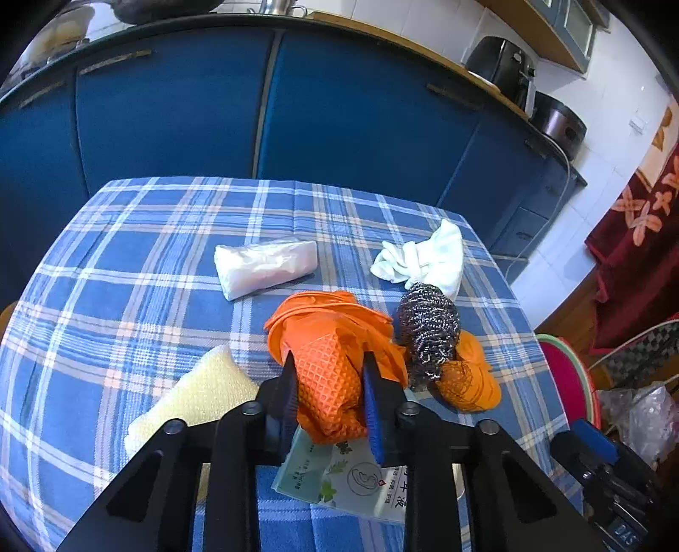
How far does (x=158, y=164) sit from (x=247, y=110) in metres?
0.192

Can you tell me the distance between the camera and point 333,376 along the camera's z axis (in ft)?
0.312

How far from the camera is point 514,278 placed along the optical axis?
43.47 inches

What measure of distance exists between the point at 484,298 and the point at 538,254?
3.620 feet

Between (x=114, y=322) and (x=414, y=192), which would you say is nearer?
(x=114, y=322)

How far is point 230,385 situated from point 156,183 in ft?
0.938

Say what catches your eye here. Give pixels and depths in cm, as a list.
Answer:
- orange glove (331, 360): 9.8 cm

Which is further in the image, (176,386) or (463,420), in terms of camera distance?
(463,420)

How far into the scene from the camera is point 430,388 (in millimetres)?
169

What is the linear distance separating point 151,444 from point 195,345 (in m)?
0.101

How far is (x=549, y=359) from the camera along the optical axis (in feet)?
1.153

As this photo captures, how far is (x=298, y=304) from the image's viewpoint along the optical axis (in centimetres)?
14.0

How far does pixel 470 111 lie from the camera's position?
424mm

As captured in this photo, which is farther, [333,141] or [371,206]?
[333,141]

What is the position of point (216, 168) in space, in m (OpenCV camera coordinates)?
(-0.220, -0.228, 0.418)

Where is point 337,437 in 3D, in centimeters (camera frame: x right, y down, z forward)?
(0.1, 5.8, 9.2)

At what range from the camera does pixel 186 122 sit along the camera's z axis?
32.8 centimetres

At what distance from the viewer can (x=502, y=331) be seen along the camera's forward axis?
224 mm
